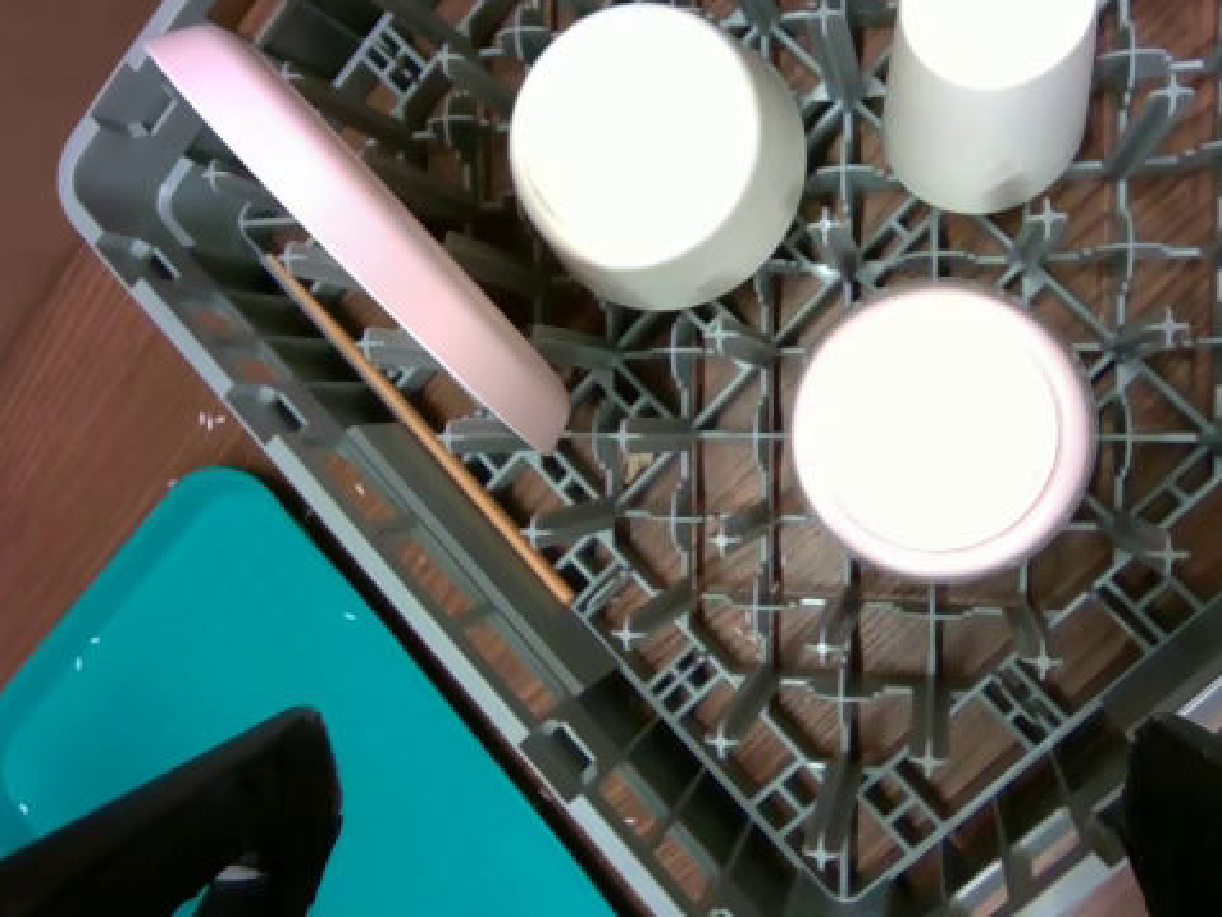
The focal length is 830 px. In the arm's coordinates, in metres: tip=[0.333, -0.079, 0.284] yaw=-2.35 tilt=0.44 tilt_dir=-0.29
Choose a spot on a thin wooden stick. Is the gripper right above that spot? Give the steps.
Thin wooden stick: pixel (301, 293)
Where the gripper would land: (855, 529)
Offset right in the image ≈ -0.290 m
Offset up in the image ≈ 0.102 m
Image right, in the arm's axes = (cos(yaw), sin(yaw)) = (cos(-2.35), sin(-2.35)) = (-0.703, -0.711)
Image up, in the arm's axes = (-sin(yaw), cos(yaw)) = (0.711, -0.703)
Move = offset right × image right + offset up × image up = -0.290 × (-0.703, -0.711) + 0.102 × (0.711, -0.703) = (0.276, 0.134) m
Goal = tip + move = (0.333, -0.079) + (0.276, 0.134) = (0.609, 0.055) m
Distance to move = √(0.276² + 0.134²) = 0.307 m
Lined up (within 0.02 m)? 0.307 ≥ 0.02, so no
